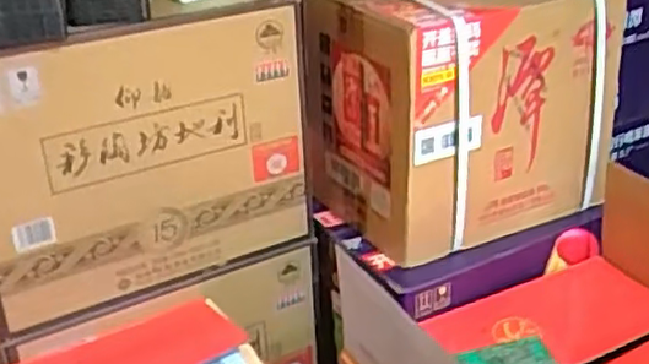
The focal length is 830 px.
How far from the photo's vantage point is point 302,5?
3.104 feet

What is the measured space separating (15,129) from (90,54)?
10.1 cm

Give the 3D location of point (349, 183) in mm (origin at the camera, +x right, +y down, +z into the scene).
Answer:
(30, 1, 1012)

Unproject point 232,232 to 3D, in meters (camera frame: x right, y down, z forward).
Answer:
(-0.109, 0.060, 0.992)

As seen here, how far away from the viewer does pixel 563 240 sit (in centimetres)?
102.3

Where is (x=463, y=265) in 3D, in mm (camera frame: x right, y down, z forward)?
(160, 96, 950)

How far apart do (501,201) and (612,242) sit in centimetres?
14.7

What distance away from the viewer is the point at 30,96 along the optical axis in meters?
0.820

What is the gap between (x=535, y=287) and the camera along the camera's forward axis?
3.264 feet

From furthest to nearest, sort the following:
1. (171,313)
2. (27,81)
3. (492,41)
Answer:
1. (171,313)
2. (492,41)
3. (27,81)

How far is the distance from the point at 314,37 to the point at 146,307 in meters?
0.370

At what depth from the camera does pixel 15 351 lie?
90.6cm

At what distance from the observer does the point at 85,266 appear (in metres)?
0.911

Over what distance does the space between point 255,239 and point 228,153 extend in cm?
12.3

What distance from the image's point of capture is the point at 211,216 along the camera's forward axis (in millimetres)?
962

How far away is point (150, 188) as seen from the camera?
917mm

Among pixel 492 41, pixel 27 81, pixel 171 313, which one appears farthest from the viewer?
pixel 171 313

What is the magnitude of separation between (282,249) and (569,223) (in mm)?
361

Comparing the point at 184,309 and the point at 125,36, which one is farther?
the point at 184,309

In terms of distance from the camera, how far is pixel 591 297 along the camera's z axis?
0.967 metres

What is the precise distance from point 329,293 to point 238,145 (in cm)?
24.3

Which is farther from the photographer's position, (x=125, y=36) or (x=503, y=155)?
(x=503, y=155)

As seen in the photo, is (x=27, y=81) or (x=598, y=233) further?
(x=598, y=233)
